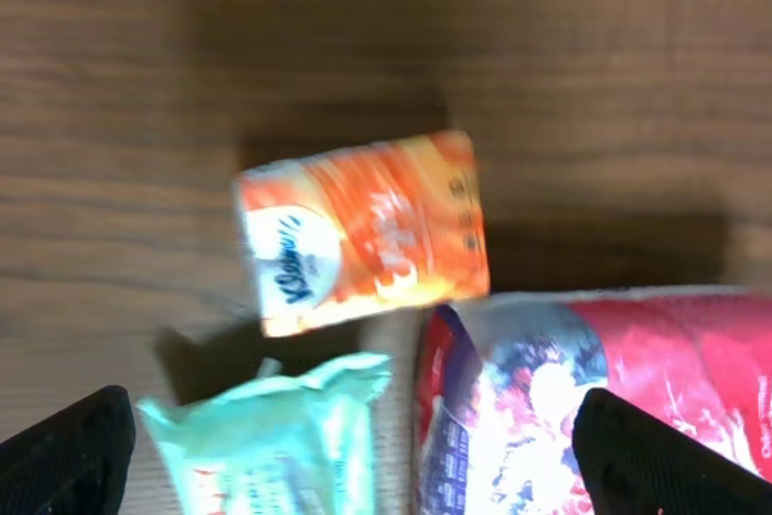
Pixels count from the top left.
### If the arm on the image's left takes whichever of the two is further left, which does it take, the small orange packet at (363,215) or the snack packet at (714,355)?
The small orange packet.

### If the snack packet at (714,355) rolls and bumps the small orange packet at (363,215), does the small orange packet at (363,215) get pushed left or right as the camera sees it?
Left.

